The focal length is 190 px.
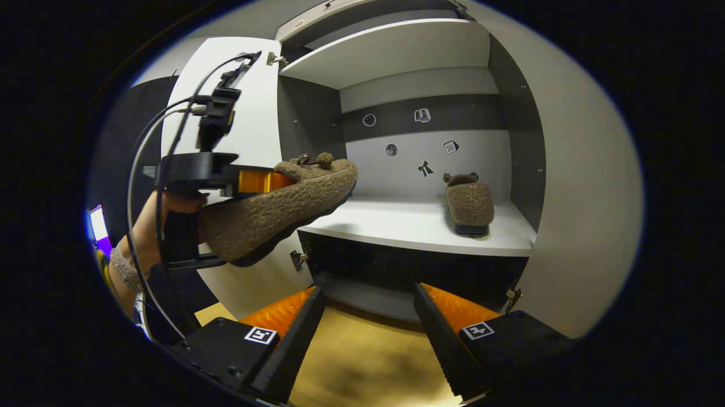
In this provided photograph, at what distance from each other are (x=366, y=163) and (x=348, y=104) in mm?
242

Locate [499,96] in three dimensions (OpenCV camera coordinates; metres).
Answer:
(0.353, -0.323, 0.305)

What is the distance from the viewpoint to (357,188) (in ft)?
2.036

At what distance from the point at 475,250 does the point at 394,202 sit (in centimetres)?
28.6

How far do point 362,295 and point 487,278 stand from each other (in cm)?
31.7

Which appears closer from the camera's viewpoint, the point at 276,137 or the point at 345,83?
the point at 276,137

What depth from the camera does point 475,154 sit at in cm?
40.2

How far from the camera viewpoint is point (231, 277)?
26.7cm

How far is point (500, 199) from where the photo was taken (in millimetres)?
394

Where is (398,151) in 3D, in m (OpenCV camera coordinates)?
(0.102, -0.169, 0.509)

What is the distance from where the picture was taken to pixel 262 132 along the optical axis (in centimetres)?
32.6

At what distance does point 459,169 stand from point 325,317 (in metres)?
0.612

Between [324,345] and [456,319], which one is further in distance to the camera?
[324,345]

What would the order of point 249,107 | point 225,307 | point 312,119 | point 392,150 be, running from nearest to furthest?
point 225,307
point 249,107
point 312,119
point 392,150

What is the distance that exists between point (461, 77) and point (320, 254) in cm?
69.5

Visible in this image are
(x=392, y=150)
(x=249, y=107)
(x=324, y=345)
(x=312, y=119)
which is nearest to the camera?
(x=249, y=107)

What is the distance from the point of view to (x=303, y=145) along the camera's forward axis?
44.1 centimetres

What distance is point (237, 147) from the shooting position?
0.281 meters

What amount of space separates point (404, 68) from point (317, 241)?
0.616 m

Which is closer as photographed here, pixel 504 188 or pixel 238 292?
pixel 238 292

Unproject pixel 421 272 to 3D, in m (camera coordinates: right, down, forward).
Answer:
(0.156, 0.207, 0.442)

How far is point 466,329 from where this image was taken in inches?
2.37

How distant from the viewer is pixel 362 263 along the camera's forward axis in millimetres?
532
